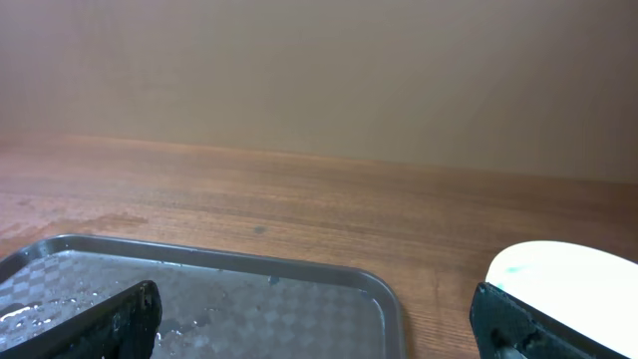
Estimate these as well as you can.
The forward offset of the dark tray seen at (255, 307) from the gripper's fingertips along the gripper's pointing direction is 15.5 cm.
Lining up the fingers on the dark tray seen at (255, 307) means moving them 5.8 cm left and 16.7 cm down.
